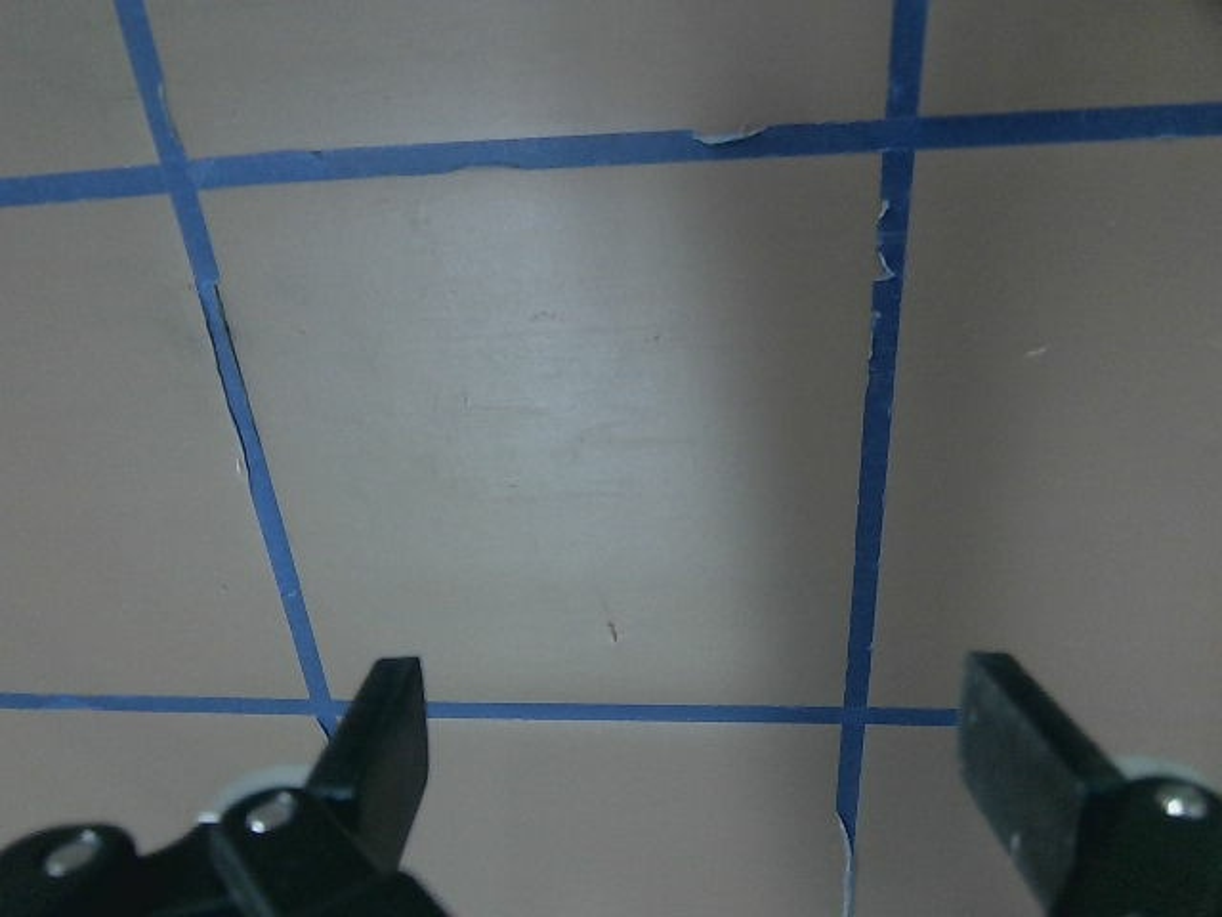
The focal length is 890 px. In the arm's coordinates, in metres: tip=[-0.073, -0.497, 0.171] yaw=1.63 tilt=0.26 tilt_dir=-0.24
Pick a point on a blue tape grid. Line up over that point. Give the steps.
Blue tape grid: pixel (869, 480)
Going straight down, the gripper lands at: (706, 352)
Offset right in the image ~ 0.061 m
Offset up in the image ~ -0.051 m
Image right, in the arm's axes = (cos(yaw), sin(yaw)) = (cos(1.63), sin(1.63)) = (-0.059, 0.998)
Image up, in the arm's axes = (-sin(yaw), cos(yaw)) = (-0.998, -0.059)
Move = offset right * image right + offset up * image up = 0.061 * (-0.059, 0.998) + (-0.051) * (-0.998, -0.059) = (0.047, 0.064) m
Goal = tip + move = (-0.073, -0.497) + (0.047, 0.064) = (-0.026, -0.433) m
Length of the move = sqrt(0.047**2 + 0.064**2) = 0.079 m
Lined up already (within 0.02 m)? 0.079 >= 0.02, so no
